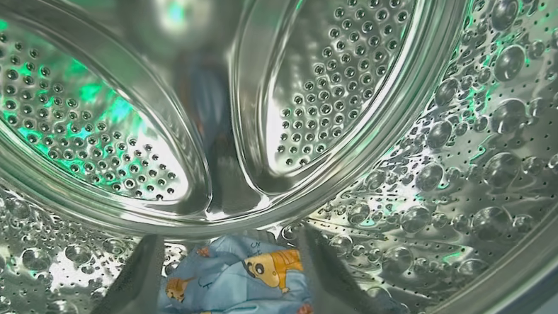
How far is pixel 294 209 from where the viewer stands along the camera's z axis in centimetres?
40.1

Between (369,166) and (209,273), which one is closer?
(209,273)

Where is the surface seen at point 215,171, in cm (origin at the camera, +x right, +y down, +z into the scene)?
(-7.0, 1.5, 38.2)

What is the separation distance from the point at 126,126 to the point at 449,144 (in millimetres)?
300

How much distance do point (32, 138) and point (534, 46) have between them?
432 millimetres

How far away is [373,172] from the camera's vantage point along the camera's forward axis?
1.218 ft

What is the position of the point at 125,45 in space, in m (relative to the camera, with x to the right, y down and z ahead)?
(-0.139, -0.102, 0.312)

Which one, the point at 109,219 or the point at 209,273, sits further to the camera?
the point at 109,219

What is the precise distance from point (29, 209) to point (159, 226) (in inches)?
5.45

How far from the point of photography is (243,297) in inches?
8.92

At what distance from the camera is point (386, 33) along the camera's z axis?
14.14 inches

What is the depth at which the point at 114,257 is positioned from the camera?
327 millimetres

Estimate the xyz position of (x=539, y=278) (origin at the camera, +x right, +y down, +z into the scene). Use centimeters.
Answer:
(9.8, 4.6, 14.1)

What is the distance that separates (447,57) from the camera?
340 millimetres

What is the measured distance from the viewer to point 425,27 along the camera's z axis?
353 mm

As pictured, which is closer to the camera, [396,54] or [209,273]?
[209,273]

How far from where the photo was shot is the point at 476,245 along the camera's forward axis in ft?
0.85

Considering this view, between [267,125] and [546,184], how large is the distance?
225mm

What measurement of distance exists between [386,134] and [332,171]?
0.07 meters

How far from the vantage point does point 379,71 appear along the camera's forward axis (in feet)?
1.23

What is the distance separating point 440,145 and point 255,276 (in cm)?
19.4
